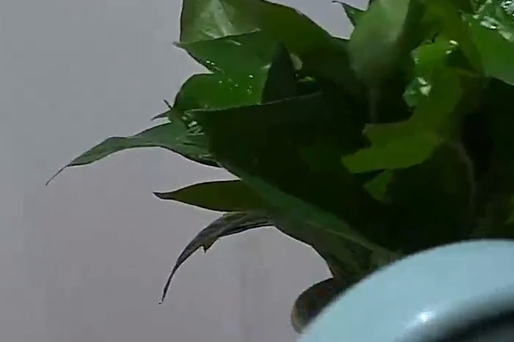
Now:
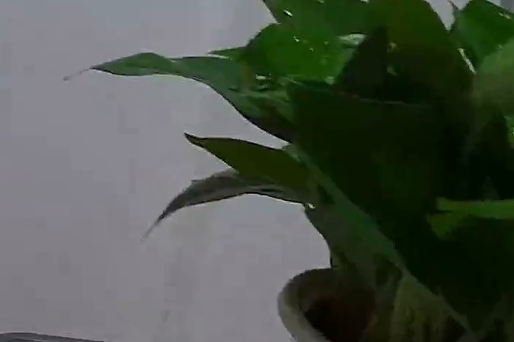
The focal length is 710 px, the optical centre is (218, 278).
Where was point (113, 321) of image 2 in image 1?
out of view
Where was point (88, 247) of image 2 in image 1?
out of view
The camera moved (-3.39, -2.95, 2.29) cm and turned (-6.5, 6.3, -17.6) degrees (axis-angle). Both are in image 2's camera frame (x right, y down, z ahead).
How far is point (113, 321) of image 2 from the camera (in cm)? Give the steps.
Same point in image 1: out of view, so can't triangulate
Depth by eye ≈ 175.9 cm
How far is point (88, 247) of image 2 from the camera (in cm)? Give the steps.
Same point in image 1: out of view, so can't triangulate
Depth by eye ≈ 167.8 cm
